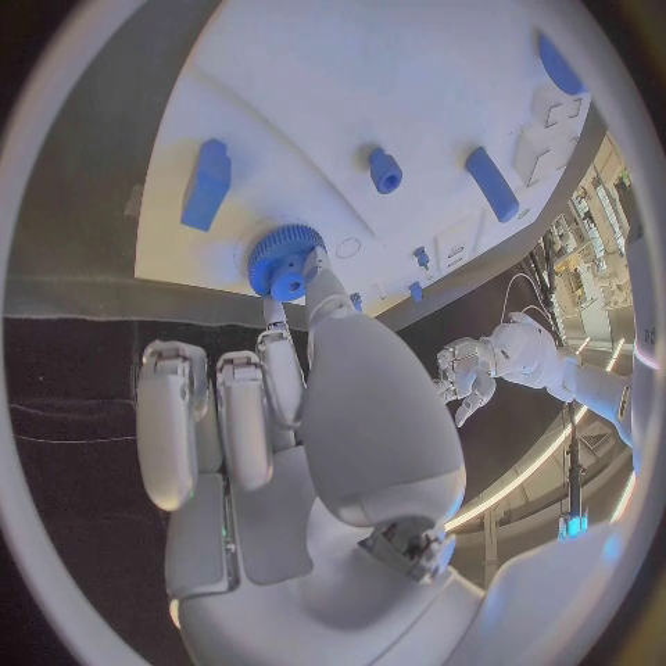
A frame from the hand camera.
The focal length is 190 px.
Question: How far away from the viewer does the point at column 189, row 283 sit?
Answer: around 4.6 in

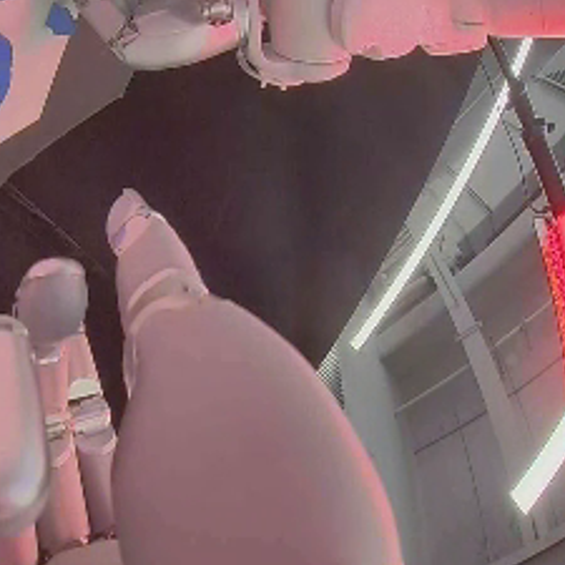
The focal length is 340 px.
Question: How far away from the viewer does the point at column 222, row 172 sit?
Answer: around 42.0 in

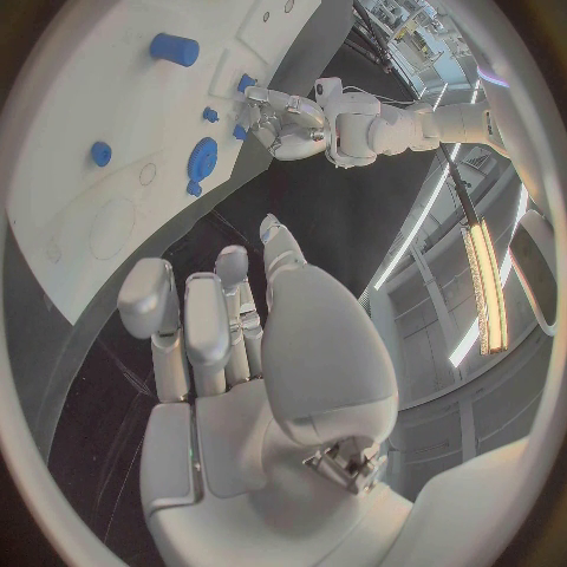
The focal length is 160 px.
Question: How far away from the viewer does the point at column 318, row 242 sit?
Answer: around 44.3 in

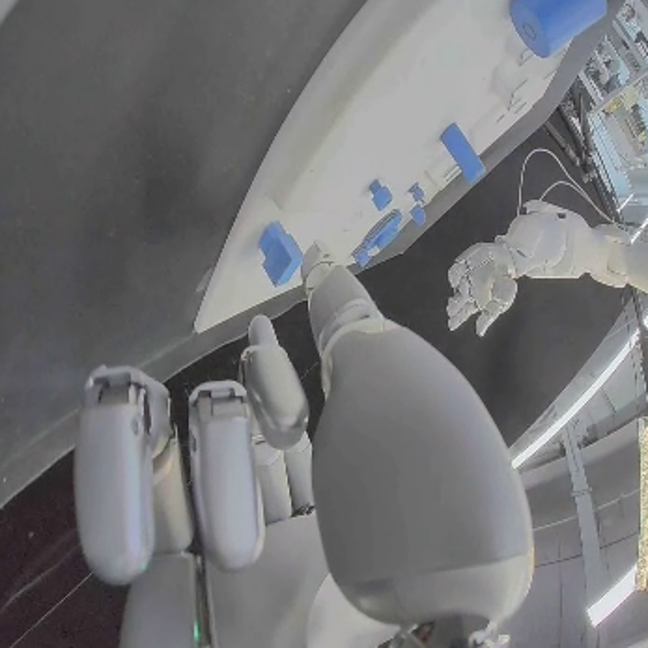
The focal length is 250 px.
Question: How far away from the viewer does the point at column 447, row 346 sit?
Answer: around 43.3 in

